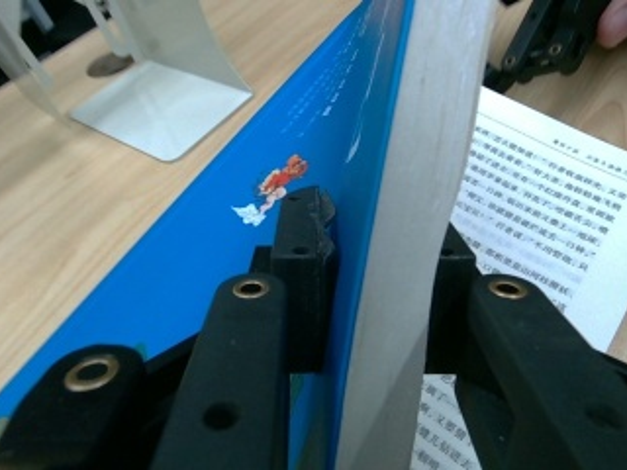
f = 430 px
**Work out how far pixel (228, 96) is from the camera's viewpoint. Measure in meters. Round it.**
0.32 meters.

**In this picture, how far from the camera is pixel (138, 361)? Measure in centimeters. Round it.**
6 centimeters.

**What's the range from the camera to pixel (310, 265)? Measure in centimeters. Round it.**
8 centimeters.

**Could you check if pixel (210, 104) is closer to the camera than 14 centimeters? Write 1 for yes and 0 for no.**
0

